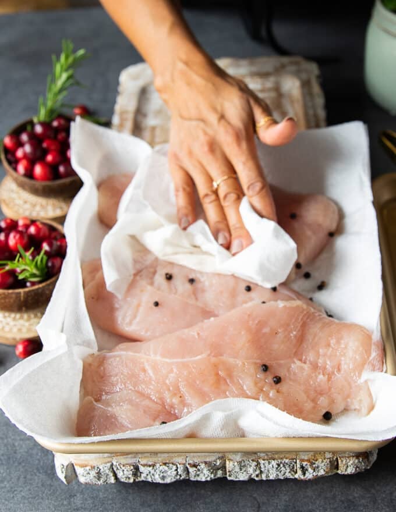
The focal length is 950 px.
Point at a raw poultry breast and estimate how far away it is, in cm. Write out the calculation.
Pixel: (233, 368)
Opposite edges: (84, 389), (377, 349)
Apparent span = sqrt((377 - 84)**2 + (389 - 349)**2) = 296 px
Physical span ~ 20.9 cm
Distance = focal length * physical span / apparent span = 950 * 20.9 / 296 = 67.1 cm
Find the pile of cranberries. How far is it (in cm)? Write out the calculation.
Pixel: (41, 150)
Opposite edges: (6, 157), (69, 145)
Apparent span = sqrt((69 - 6)**2 + (157 - 145)**2) = 64 px
Physical span ~ 5.7 cm
Distance = focal length * physical span / apparent span = 950 * 5.7 / 64 = 84.6 cm
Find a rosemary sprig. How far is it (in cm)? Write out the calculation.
Pixel: (59, 81)
Opposite edges: (43, 121), (72, 43)
Apparent span = sqrt((72 - 43)**2 + (121 - 43)**2) = 83 px
Physical span ~ 7.9 cm
Distance = focal length * physical span / apparent span = 950 * 7.9 / 83 = 90.4 cm
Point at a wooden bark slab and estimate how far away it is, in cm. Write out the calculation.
Pixel: (205, 466)
Opposite edges: (56, 468), (373, 461)
Apparent span = sqrt((373 - 56)**2 + (468 - 461)**2) = 317 px
Physical span ~ 21.3 cm
Distance = focal length * physical span / apparent span = 950 * 21.3 / 317 = 63.8 cm
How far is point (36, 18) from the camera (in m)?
1.140
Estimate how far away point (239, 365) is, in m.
0.668
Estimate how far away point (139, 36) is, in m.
0.839
